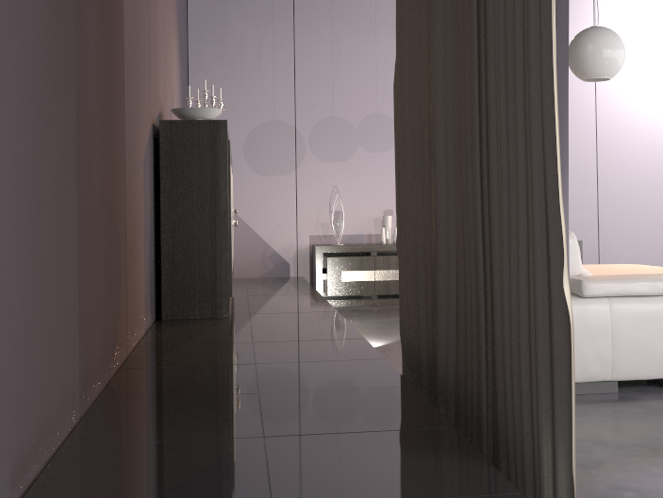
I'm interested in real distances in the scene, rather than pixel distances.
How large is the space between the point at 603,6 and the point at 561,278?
7.16 metres

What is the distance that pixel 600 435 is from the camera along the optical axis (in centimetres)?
322

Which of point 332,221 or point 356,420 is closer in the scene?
point 356,420

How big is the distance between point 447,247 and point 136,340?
1.54m

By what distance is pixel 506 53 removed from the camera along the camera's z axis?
2.13m

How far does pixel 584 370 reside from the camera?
3.88m

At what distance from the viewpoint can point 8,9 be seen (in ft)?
5.42

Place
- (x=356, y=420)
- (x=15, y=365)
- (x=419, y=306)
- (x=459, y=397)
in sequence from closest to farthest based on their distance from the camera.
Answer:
(x=15, y=365) < (x=356, y=420) < (x=459, y=397) < (x=419, y=306)

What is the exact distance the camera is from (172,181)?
4.50 m

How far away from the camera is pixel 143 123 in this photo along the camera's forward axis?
159 inches

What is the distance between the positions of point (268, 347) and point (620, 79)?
6025mm

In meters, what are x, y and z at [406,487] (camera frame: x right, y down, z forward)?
(0.15, 0.49, 1.75)

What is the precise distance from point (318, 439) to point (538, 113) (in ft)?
3.17

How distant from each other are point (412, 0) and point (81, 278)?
169cm

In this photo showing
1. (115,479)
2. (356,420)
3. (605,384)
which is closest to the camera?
(115,479)

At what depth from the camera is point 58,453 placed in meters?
2.05

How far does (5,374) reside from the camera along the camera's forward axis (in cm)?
163

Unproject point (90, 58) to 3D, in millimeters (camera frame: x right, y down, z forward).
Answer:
(-749, -592, 2568)

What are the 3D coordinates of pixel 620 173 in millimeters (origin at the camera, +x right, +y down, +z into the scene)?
(2884, -759, 8276)

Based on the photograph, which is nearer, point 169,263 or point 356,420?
point 356,420

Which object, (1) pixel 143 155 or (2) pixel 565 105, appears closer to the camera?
(2) pixel 565 105

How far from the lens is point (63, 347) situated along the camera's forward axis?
2.18 meters

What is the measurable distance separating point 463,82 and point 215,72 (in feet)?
18.1
